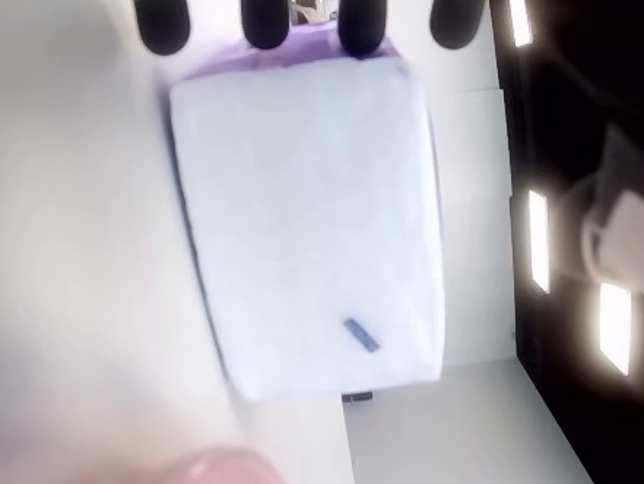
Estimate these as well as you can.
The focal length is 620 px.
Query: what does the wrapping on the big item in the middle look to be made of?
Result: thin plastic film
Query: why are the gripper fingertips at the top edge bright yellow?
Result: They aren't yellow, the fingertips at the top edge are black.
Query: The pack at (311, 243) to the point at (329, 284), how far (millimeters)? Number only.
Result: 14
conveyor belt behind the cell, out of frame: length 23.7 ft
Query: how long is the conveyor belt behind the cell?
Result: 23.7 ft
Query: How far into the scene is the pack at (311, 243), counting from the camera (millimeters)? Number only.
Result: 168
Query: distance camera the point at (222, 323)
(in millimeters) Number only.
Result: 181
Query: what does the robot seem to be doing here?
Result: handling a package
